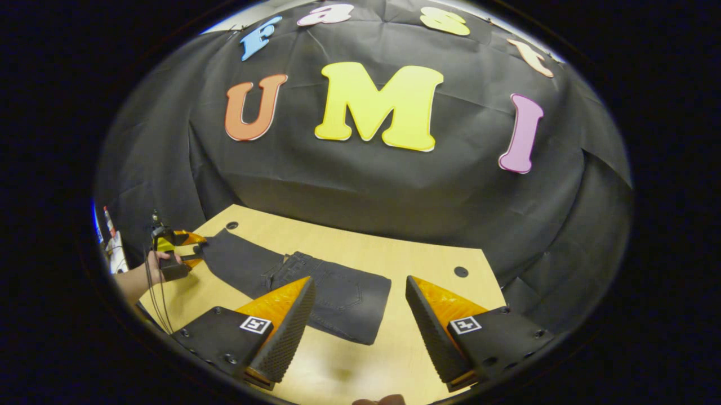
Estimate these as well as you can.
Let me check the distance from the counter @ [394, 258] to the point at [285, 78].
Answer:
732 millimetres
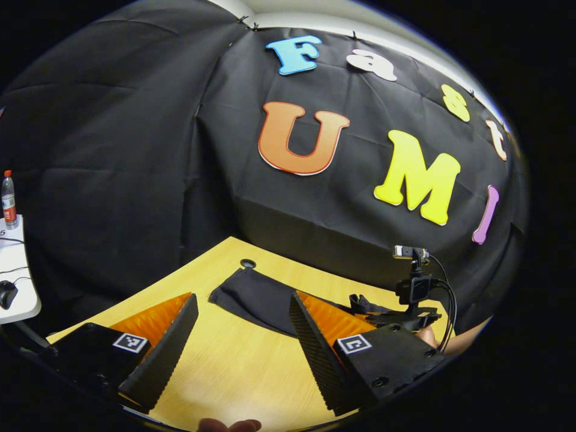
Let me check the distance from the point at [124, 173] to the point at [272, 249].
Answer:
665 millimetres
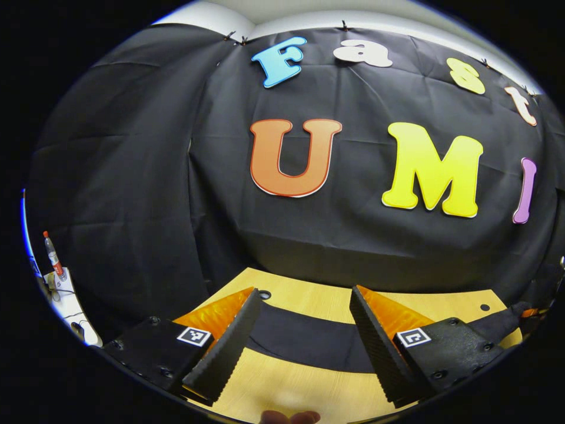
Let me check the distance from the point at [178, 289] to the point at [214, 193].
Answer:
536 millimetres
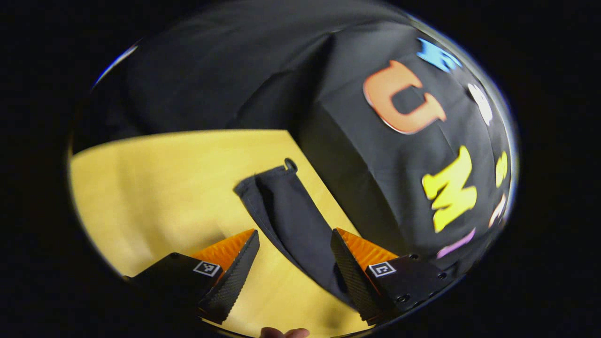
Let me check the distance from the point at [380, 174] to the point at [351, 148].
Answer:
155 millimetres
